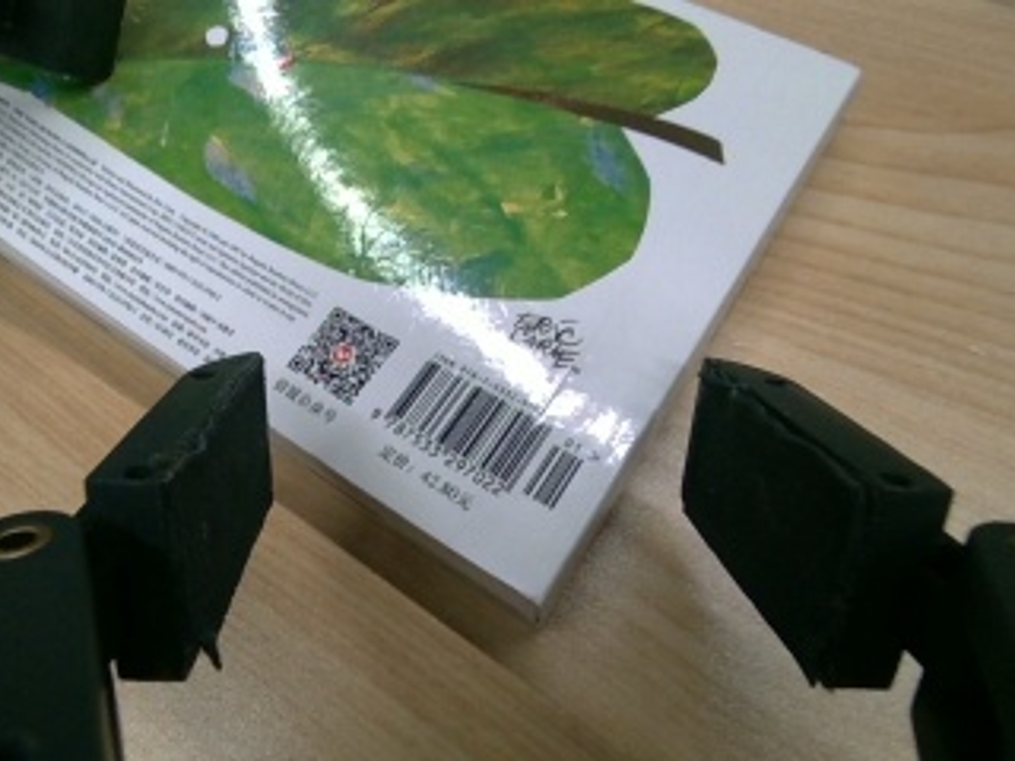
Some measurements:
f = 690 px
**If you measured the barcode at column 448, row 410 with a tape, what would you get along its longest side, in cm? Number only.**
2.3

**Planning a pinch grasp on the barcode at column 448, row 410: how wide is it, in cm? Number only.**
1.2

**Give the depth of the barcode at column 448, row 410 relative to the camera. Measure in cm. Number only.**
11.6

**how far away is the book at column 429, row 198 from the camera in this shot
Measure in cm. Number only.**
13.5

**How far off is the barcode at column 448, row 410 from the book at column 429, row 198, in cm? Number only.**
4.5

